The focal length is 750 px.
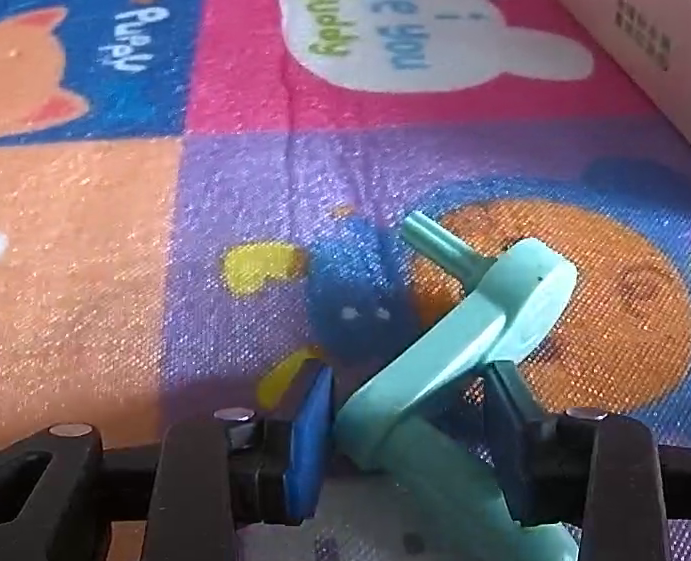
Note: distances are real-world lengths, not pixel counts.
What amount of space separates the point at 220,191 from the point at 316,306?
0.059m

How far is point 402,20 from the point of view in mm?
328

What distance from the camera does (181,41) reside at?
31.2cm

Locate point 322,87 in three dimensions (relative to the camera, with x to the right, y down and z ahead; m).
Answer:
(-0.009, -0.074, 0.281)

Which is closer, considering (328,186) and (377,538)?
(377,538)

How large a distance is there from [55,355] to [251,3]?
0.224 metres

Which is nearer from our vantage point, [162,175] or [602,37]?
[162,175]

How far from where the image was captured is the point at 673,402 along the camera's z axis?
0.169m

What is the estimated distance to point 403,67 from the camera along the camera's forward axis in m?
0.295

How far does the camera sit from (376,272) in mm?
206

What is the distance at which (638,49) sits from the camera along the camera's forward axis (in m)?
0.276

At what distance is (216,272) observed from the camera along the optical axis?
8.06 inches

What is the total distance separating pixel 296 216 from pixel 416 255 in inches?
1.53

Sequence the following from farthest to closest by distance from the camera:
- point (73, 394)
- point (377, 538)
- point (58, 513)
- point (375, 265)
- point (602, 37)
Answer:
point (602, 37) > point (375, 265) > point (73, 394) > point (377, 538) > point (58, 513)

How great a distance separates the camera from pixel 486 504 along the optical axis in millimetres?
130

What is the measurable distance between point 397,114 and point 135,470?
199 mm

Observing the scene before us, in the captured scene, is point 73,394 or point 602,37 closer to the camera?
point 73,394

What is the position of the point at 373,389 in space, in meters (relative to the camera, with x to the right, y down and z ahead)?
(0.005, 0.021, 0.144)

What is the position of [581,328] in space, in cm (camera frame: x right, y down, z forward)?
(6.1, 1.3, 18.8)

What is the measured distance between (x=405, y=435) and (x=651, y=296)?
0.310ft

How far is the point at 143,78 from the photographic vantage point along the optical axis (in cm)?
28.7

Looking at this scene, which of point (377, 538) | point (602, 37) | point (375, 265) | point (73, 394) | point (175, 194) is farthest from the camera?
point (602, 37)

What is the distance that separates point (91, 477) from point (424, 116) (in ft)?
0.676
